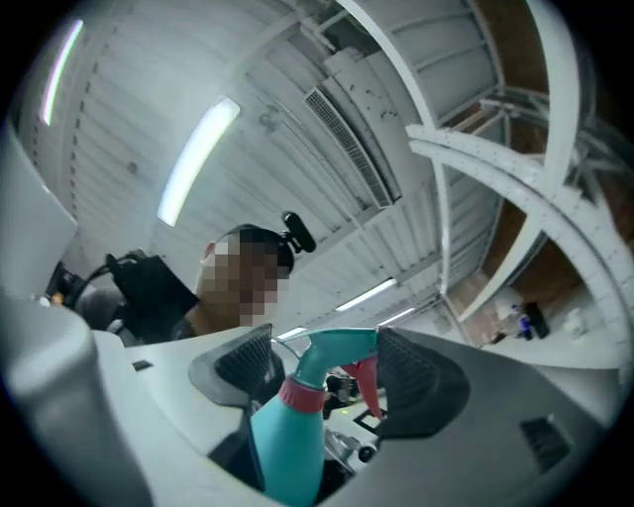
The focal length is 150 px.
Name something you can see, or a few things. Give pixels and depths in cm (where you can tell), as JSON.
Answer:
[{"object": "pink collar", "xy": [300, 393]}, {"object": "teal spray bottle", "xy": [288, 451]}, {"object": "ceiling light strip", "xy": [197, 149], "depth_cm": 73.4}]

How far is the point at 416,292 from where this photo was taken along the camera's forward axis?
418.7 cm

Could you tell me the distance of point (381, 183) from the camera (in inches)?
49.53

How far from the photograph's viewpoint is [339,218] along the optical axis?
6.130 ft

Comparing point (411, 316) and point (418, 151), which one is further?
point (411, 316)

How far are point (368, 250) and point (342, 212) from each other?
0.883 meters

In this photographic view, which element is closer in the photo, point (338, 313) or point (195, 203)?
point (195, 203)

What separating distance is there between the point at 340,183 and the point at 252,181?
0.929 m

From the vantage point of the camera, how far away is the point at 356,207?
178.5cm

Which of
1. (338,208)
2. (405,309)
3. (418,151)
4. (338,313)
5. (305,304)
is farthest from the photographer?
(405,309)

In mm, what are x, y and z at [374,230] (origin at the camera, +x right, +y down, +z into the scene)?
(797, -361, 2101)

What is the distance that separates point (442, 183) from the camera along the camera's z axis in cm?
51.8

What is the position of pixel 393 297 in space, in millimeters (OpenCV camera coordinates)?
(2167, 1263, 4087)

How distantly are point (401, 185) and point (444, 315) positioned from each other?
228.92 inches

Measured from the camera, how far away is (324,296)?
10.423 ft

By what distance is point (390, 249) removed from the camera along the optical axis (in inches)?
97.34

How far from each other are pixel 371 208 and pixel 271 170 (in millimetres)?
1216

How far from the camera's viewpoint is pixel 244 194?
4.699 ft
